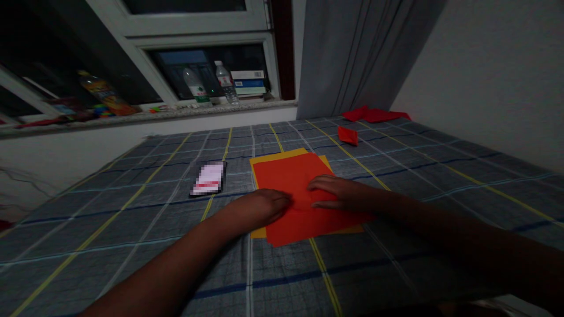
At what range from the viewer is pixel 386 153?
471mm

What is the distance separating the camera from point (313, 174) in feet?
1.356

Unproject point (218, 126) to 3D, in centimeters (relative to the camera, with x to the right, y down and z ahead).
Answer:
(-37.9, -24.2, 79.0)

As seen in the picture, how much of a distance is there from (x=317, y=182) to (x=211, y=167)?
0.355m

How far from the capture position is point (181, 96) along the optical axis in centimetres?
78.0

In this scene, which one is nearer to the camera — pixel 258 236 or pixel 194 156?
pixel 258 236

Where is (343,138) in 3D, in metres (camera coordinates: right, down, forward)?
(0.230, -0.114, 0.570)

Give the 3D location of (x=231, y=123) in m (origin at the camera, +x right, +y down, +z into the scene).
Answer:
(-0.308, -0.263, 0.789)

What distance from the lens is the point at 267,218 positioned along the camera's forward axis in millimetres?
248

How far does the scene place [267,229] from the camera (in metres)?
0.273

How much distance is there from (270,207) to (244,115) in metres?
0.698

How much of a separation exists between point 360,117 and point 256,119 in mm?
558

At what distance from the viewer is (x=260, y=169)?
447mm

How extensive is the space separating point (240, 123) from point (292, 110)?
1.017 ft

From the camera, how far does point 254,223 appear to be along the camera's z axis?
238 millimetres

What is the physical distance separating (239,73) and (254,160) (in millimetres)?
602

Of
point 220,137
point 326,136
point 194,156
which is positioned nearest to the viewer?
point 194,156

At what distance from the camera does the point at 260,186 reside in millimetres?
386

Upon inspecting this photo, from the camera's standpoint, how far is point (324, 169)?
42.7cm

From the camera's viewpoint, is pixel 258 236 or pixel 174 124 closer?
pixel 258 236

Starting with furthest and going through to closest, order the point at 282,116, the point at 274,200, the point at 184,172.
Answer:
the point at 282,116, the point at 184,172, the point at 274,200

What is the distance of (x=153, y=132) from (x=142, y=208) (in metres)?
0.651
